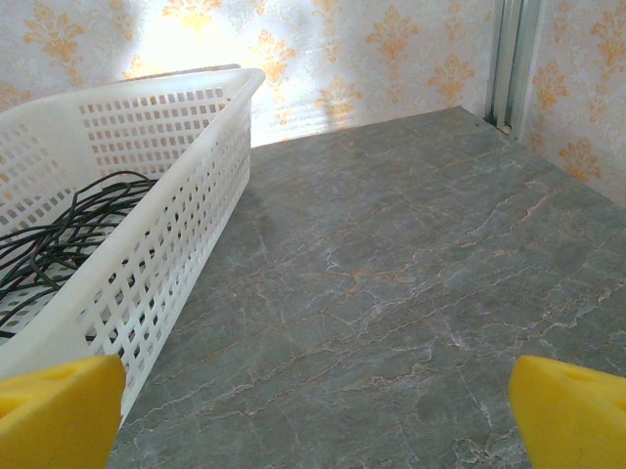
The distance between the lens and the point at (205, 42) is 41.4 centimetres.
The range from the camera to the point at (67, 328) is 12.5 centimetres.
From where the picture was taken, the point at (308, 272) is about 27.8 centimetres away.
From where the picture was taken, the point at (56, 166) is about 39.3 centimetres away.
From the lens, the point at (89, 216) is about 35.9 centimetres away.
The distance between the lens and the point at (583, 403) is 6.9 centimetres.
